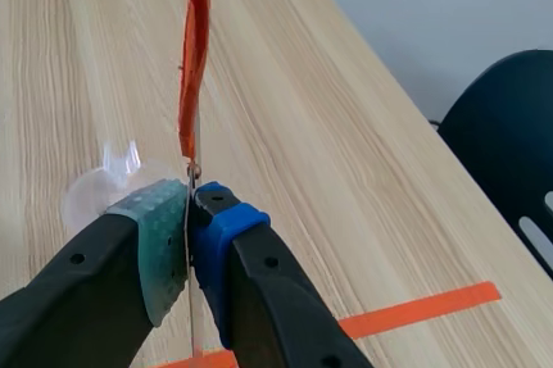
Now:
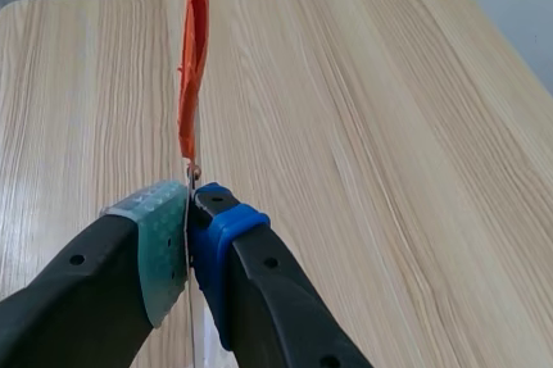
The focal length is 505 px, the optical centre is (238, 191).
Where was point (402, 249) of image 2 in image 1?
[252, 137]
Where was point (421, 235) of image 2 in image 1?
[266, 128]
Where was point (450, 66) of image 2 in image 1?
[293, 21]
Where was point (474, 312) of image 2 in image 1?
[301, 172]
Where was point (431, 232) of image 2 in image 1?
[274, 126]
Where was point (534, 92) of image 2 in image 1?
[352, 38]
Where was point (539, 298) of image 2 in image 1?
[345, 162]
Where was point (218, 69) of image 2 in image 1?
[112, 23]
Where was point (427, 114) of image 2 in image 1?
[274, 53]
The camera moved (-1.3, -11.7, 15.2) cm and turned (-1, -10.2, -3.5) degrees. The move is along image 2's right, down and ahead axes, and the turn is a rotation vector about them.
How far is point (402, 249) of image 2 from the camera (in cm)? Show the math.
Match in image 1: (252, 137)
Lens distortion: small
Without the rotation = (252, 137) rotated by (1, 10.2, 3.5) degrees = (347, 131)
Parallax in y = 131 − 249 = -118 px
Pixels from centre = 131 − 191 = -60 px
Depth = (focal length × move down − pixels from centre × move ahead) ÷ parallax = (505 × (-11.7) − (-60) × 15.2) ÷ (-118) = (-5908.5 − (-912)) ÷ (-118) = -4996.5 ÷ (-118) = 42.3 cm
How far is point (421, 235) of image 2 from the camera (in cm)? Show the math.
Match in image 1: (266, 128)
Lens distortion: small
Without the rotation = (266, 128) rotated by (1, 10.2, 3.5) degrees = (362, 122)
Parallax in y = 122 − 235 = -113 px
Pixels from centre = 122 − 191 = -69 px
Depth = (focal length × move down − pixels from centre × move ahead) ÷ parallax = (505 × (-11.7) − (-69) × 15.2) ÷ (-113) = (-5908.5 − (-1048.8)) ÷ (-113) = -4859.7 ÷ (-113) = 43.0 cm
